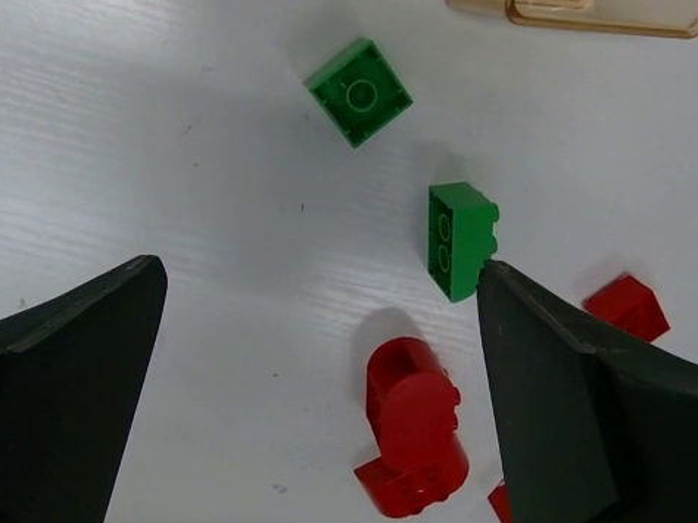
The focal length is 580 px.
Looking from the bottom of the picture upward, is the green brick at <355, 86> seen earlier than the red lego at <626, 305>?
(1) yes
(2) no
2
If a box is put right beside the red lego at <626, 305> on its left-hand side in the picture, is it horizontally closer to the green brick at <355, 86> than the red lego at <626, 305> is?
(1) no
(2) yes
2
If this shot were printed on clear film and looked at from the back, would the red lego at <626, 305> appear on the right or left of the green brick at <355, 86>?
(1) right
(2) left
2
